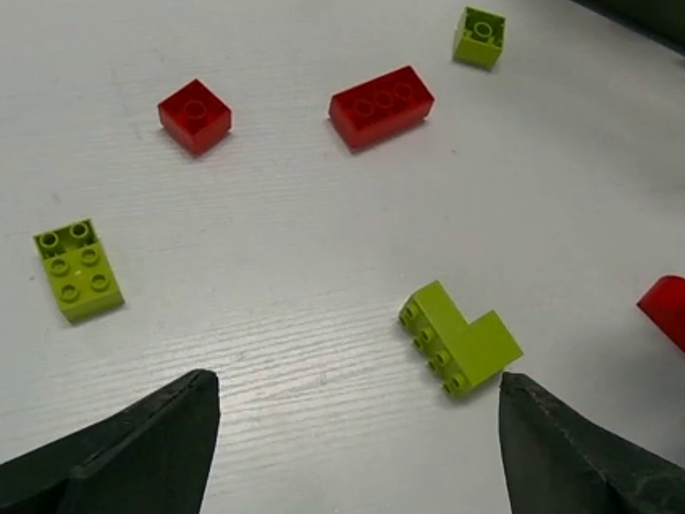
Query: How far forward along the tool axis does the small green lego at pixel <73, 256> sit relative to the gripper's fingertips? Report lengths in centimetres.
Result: 16.0 centimetres
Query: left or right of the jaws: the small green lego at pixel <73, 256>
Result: left
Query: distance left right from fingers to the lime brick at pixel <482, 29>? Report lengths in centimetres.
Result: 7.9 centimetres to the right
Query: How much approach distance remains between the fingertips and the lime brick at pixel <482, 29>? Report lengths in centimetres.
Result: 37.6 centimetres
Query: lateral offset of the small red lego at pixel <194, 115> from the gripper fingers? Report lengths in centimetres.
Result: 11.1 centimetres to the left
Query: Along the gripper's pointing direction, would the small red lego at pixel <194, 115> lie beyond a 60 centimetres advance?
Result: no
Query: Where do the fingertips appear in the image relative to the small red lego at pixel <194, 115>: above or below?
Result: below
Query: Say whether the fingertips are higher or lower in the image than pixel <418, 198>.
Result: lower
